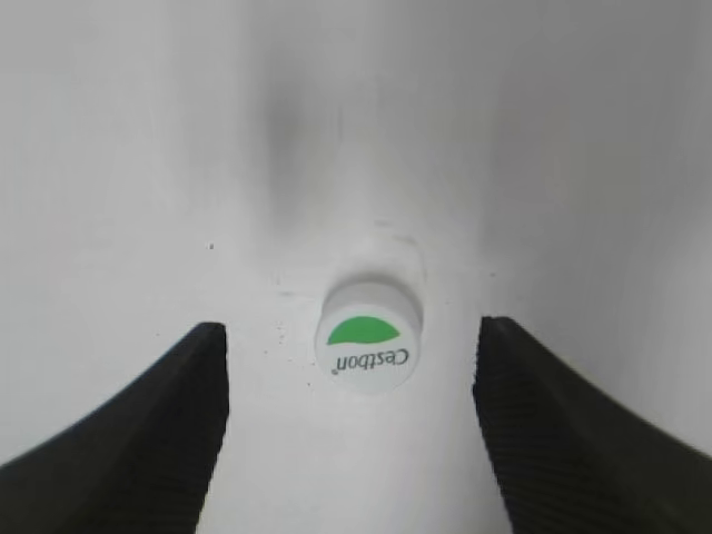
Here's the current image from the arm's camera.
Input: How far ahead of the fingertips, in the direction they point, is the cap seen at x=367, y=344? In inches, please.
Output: Around 1.2 inches forward.
